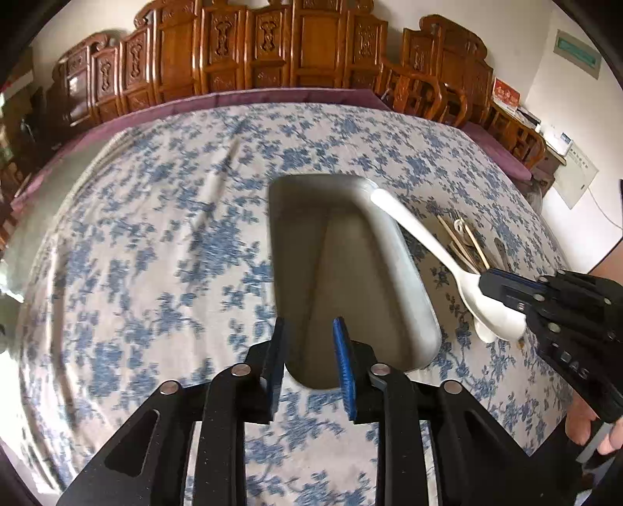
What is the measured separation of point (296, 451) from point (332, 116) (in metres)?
0.59

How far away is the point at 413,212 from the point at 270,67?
1.07 metres

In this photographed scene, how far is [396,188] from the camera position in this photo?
33.6 cm

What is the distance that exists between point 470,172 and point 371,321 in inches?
17.40

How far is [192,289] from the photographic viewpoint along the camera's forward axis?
0.718 feet

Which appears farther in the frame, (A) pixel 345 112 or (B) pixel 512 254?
(A) pixel 345 112

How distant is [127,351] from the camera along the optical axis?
0.17 m

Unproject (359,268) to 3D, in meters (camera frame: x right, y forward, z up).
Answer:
(0.051, 0.250, -0.004)

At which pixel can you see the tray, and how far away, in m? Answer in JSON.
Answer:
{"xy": [393, 249], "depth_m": 0.227}

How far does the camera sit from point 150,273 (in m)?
0.22

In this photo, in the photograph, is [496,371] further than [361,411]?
Yes

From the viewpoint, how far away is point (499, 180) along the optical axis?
43.6 cm

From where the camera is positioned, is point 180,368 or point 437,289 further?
point 437,289

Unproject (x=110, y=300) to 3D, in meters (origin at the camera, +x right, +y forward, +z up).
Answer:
(-0.226, 0.197, -0.040)

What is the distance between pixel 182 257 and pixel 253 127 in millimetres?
324

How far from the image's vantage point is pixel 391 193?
0.33 metres

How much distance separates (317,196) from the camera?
26.9cm

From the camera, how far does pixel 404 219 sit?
0.540 ft
